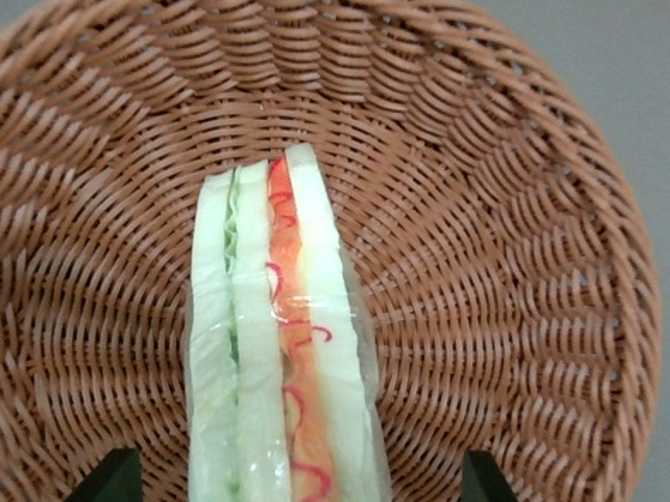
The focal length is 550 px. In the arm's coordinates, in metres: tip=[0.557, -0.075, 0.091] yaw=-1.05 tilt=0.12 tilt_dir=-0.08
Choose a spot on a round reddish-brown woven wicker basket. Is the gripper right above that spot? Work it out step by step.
Round reddish-brown woven wicker basket: at (50, 171)
Spot straight below the gripper: (306, 460)
Offset right in the picture ≈ -0.101 m
Offset up in the picture ≈ 0.096 m
Picture right, in the arm's axes = (cos(yaw), sin(yaw)) = (cos(-1.05), sin(-1.05)) = (0.498, -0.867)
Picture up, in the arm's axes = (-sin(yaw), cos(yaw)) = (0.867, 0.498)
Move = offset right * picture right + offset up * picture up = -0.101 * (0.498, -0.867) + 0.096 * (0.867, 0.498) = (0.033, 0.135) m
Target = tip + move = (0.557, -0.075) + (0.033, 0.135) = (0.590, 0.060) m
Length of the move = sqrt(0.033^2 + 0.135^2) = 0.139 m
Lined up (within 0.02 m)? 0.139 >= 0.02, so no
